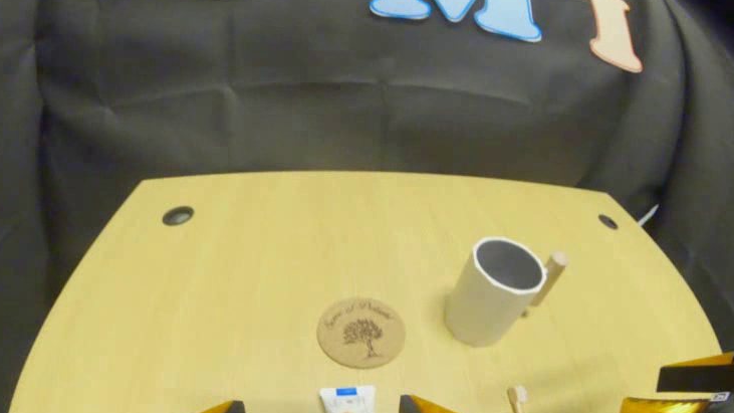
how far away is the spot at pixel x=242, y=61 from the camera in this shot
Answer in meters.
0.628 meters

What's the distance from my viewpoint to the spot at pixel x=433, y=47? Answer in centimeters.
64.2 centimeters

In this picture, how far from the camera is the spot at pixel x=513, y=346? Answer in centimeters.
34.1 centimeters

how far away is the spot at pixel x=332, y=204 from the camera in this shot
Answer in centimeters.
59.0 centimeters

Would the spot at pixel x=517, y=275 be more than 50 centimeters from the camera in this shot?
no

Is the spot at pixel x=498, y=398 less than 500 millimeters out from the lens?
yes

